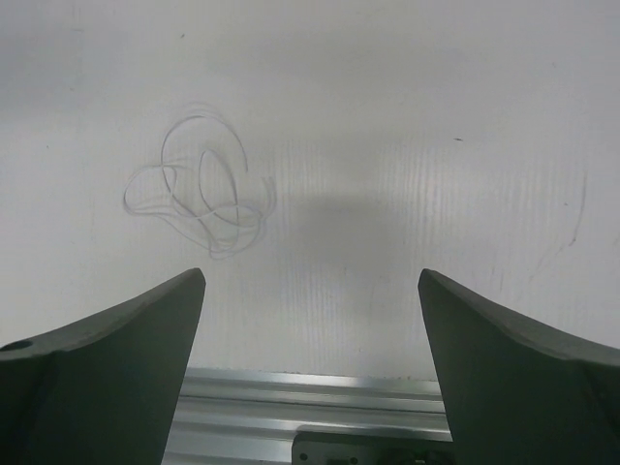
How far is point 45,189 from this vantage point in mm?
313

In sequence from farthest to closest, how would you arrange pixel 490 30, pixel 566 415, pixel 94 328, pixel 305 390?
1. pixel 305 390
2. pixel 490 30
3. pixel 94 328
4. pixel 566 415

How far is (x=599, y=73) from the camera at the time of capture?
0.869 ft

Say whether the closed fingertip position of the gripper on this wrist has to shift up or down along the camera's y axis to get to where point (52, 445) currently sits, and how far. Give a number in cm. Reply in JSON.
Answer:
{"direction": "down", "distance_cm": 2.3}

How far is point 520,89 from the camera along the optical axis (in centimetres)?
26.8

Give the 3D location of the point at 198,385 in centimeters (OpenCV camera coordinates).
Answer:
(-10.0, 13.2, 31.8)

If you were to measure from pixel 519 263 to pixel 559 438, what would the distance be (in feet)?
0.752

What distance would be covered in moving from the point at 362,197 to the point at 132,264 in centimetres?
19.3

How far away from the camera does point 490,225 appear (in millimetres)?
275

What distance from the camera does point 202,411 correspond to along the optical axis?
319 mm

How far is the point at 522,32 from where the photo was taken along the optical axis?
0.879ft

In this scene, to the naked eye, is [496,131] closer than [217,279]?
Yes

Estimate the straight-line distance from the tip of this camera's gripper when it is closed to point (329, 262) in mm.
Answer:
142

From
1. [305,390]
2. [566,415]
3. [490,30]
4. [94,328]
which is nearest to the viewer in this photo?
[566,415]

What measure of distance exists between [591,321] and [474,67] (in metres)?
0.198

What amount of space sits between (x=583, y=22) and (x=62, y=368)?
0.341 m

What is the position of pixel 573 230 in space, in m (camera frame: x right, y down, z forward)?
(0.179, 0.003, 0.270)

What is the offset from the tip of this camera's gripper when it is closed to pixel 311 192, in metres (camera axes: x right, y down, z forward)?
(-0.003, -0.044, 0.138)

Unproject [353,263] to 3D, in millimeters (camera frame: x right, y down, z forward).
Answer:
(27, 26, 289)

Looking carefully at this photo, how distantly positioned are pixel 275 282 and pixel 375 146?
0.413 feet

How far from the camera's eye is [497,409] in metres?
0.089

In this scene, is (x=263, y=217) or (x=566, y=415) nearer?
(x=566, y=415)

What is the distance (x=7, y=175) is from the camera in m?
0.315

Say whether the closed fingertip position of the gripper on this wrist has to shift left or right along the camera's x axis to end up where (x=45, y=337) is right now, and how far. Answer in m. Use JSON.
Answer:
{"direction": "left", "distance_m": 0.058}

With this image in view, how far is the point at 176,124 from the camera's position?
0.296m

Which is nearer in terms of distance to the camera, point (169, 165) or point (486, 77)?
point (486, 77)

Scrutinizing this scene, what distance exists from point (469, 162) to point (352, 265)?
0.111 metres
